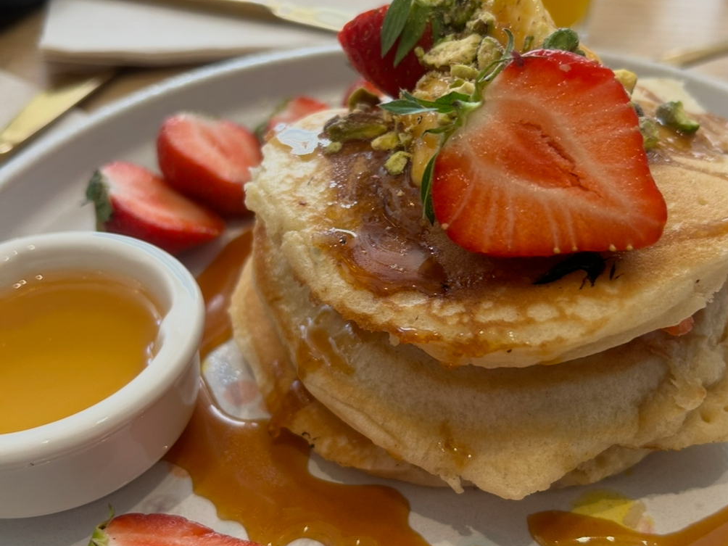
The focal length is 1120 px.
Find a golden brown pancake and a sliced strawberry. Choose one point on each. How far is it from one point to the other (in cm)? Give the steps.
Golden brown pancake: pixel (495, 291), depth ≈ 23.3 cm
Sliced strawberry: pixel (549, 166), depth ≈ 22.1 cm
Gap in the image plane ≈ 2.7 cm
Depth gap = 23.3 − 22.1 = 1.2 cm
Distance = √(gap in the image plane² + depth gap²) = √(2.7² + 1.2²) = 3.0 cm
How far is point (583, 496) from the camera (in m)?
0.26
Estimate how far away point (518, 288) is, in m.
0.23
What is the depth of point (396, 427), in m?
0.25
